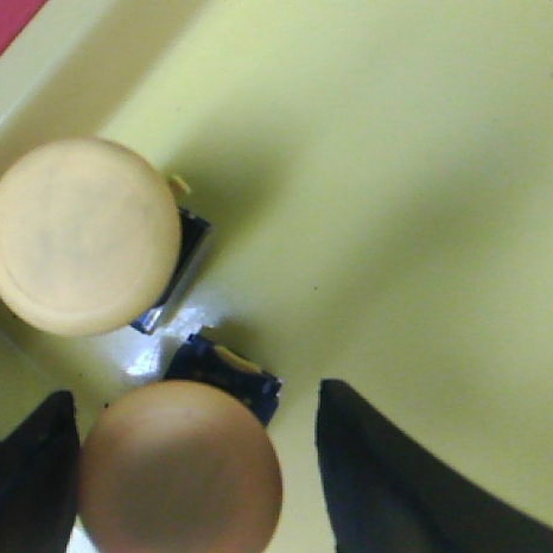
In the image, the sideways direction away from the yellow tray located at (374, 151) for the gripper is left.
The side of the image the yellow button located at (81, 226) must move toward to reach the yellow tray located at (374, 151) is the right.
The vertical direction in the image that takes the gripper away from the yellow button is down.
